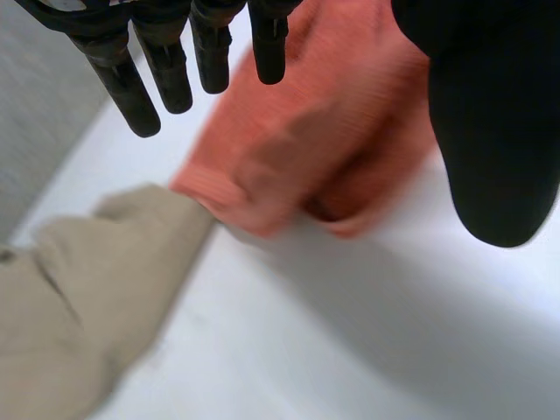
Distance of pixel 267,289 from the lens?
About 260 millimetres.
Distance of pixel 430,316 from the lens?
About 206 millimetres.
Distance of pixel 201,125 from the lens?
About 429 millimetres.
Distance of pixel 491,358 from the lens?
About 186 millimetres.
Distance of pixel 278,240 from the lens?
About 276 millimetres.
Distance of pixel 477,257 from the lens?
About 212 millimetres.
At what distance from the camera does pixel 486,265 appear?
208 millimetres.
